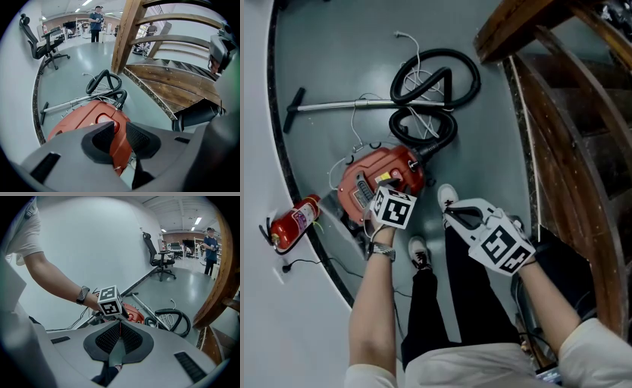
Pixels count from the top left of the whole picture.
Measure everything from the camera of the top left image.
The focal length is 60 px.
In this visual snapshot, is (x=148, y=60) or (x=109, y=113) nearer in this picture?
(x=109, y=113)

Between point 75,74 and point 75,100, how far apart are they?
0.486 m

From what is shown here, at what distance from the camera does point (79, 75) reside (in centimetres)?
68.0

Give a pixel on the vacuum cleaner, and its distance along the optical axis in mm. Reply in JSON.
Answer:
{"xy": [84, 120], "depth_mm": 103}

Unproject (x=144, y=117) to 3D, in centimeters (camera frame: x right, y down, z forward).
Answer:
(28.2, 25.9, 60.4)

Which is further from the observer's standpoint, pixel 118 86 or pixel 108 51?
pixel 108 51

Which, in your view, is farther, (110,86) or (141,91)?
(141,91)

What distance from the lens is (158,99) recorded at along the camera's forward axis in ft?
2.230

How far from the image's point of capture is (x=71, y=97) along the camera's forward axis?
0.499 m

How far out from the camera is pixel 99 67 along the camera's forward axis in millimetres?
847

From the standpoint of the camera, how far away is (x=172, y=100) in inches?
21.61

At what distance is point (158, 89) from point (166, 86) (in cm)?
11.3

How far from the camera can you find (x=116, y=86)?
731 mm

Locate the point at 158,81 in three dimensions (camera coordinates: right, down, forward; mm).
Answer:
(449, -156, 591)

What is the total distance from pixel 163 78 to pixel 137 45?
3.074 metres

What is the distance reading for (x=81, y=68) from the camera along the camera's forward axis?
747 mm

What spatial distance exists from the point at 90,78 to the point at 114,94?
0.421 meters

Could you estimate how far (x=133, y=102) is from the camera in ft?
2.208

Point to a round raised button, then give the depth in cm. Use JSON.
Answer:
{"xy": [105, 119], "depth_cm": 11.8}
